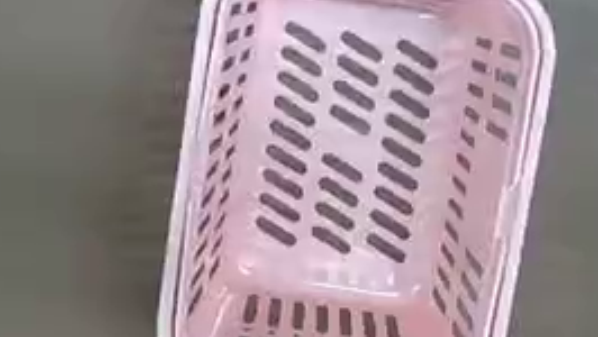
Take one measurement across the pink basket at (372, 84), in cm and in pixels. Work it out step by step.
Physical size ≈ 19.6 cm
Opposite edges: (181, 160), (526, 215)
Size in the image = sqrt((526 - 181)^2 + (215 - 160)^2) = 349 px
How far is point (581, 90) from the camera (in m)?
0.64
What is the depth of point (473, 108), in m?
0.59
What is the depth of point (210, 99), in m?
0.49
